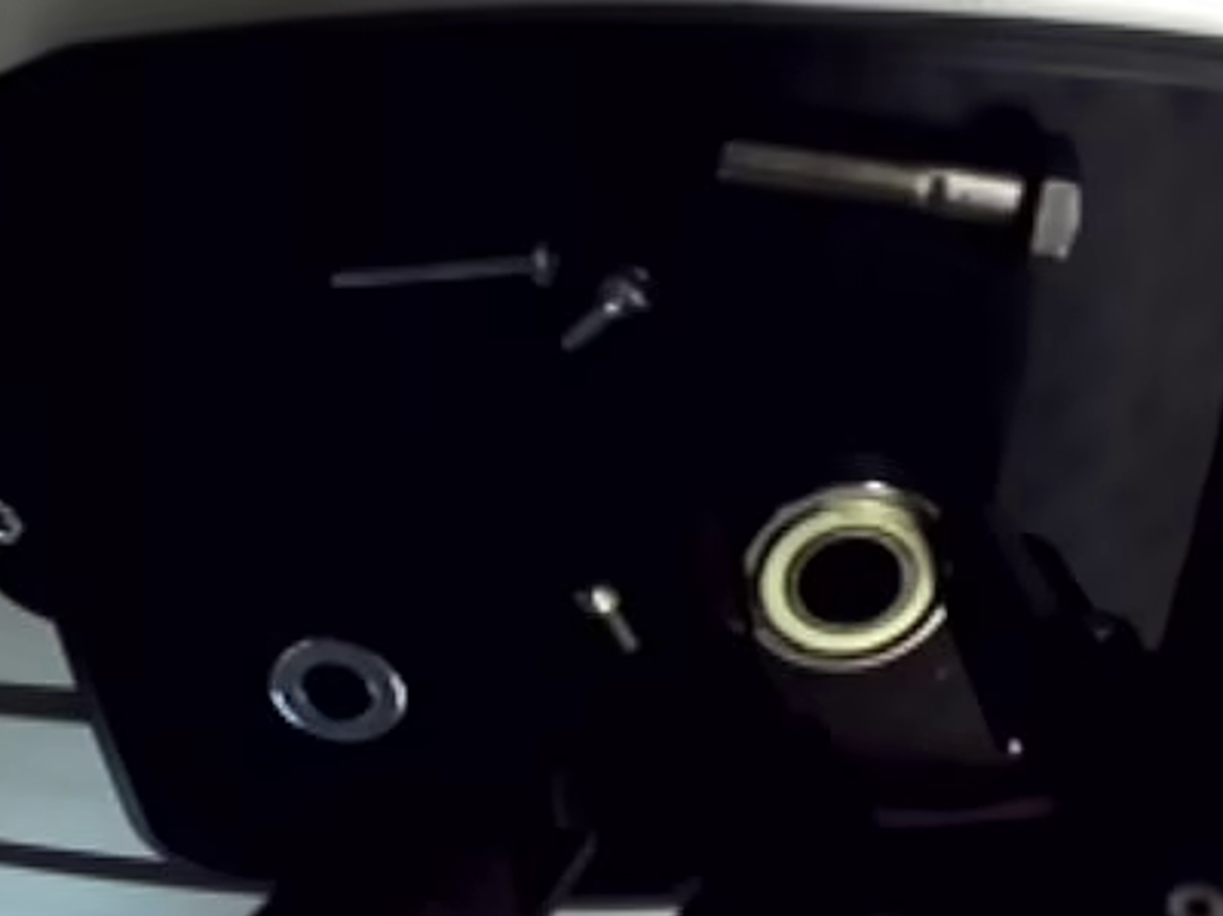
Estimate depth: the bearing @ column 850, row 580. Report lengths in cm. 18.1 cm
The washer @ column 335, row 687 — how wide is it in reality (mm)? 25 mm
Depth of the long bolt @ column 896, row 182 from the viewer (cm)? 14.5 cm
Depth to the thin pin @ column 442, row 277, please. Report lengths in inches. 6.2 in
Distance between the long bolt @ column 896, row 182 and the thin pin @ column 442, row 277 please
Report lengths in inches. 2.4 in
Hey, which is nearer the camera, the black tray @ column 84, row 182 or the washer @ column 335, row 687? the black tray
